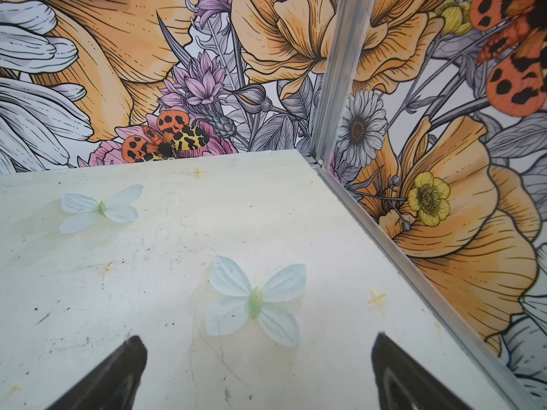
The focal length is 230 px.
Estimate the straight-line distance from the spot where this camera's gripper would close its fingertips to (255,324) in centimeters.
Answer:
12.2

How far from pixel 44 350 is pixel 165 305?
0.311ft

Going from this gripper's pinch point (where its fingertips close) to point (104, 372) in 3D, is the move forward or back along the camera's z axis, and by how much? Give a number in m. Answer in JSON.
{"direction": "back", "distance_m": 0.025}

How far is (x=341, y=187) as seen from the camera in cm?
46.0

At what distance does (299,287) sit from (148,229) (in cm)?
19.2

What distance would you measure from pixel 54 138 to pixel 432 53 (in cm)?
53.3

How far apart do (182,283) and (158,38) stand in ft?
1.04

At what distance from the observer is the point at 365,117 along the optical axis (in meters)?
0.39

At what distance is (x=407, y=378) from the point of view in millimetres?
71

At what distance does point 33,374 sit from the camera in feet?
0.51

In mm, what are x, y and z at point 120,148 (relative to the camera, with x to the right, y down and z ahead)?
(-265, -90, 384)

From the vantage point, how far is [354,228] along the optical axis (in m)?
0.31

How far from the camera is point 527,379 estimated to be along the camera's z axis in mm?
231

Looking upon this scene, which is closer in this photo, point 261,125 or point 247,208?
point 247,208

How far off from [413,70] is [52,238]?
1.559 ft

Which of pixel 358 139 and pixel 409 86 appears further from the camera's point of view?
pixel 358 139

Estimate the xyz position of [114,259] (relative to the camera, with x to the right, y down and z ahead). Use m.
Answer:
(-0.174, 0.056, 0.237)

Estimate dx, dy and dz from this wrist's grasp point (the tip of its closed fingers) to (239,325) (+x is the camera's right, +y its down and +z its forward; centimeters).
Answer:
(-2.3, 4.8, 10.9)

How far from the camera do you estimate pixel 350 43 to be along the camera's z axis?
0.39 metres

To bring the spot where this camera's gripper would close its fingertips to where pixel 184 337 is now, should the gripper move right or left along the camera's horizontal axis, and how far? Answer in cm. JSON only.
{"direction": "left", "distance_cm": 6.9}

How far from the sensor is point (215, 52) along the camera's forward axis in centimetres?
35.3

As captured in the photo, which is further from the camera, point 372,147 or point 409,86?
point 372,147

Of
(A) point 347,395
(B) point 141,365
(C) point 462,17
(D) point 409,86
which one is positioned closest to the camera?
(B) point 141,365

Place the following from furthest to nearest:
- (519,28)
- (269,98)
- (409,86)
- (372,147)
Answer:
1. (269,98)
2. (372,147)
3. (409,86)
4. (519,28)

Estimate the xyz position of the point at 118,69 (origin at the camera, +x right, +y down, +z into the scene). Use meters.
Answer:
(-0.224, -0.183, 0.324)

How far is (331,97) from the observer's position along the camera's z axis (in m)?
0.43

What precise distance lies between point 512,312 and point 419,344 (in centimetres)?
11.0
